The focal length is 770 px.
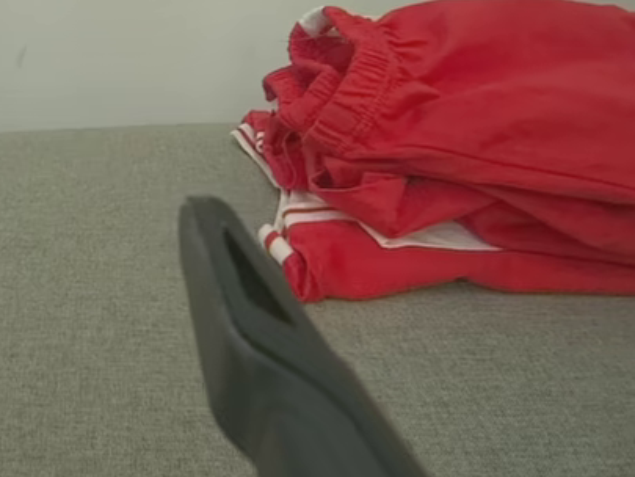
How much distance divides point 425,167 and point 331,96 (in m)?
0.046

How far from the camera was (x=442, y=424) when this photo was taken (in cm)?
27.4

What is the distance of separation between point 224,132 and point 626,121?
20.0 centimetres

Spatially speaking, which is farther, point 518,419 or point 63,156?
point 63,156

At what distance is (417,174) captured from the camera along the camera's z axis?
32.1 centimetres

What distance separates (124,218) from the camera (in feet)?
1.132

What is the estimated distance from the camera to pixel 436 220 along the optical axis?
323mm

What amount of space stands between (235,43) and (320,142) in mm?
276

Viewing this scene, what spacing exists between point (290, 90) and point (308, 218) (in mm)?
79

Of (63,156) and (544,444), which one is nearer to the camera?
(544,444)

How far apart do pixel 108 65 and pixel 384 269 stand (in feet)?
1.084

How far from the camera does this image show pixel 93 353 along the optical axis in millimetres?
271

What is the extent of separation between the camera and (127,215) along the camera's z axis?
34.8 cm

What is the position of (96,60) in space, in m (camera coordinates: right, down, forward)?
(-0.159, -0.132, 0.557)

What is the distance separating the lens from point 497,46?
13.89 inches

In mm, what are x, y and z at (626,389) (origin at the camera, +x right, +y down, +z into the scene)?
(94, 47, 298)

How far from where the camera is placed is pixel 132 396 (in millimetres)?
259

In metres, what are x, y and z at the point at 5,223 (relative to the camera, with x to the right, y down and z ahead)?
(-0.137, -0.004, 0.332)

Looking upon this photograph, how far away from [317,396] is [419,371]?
211 millimetres

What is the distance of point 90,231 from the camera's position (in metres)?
0.332
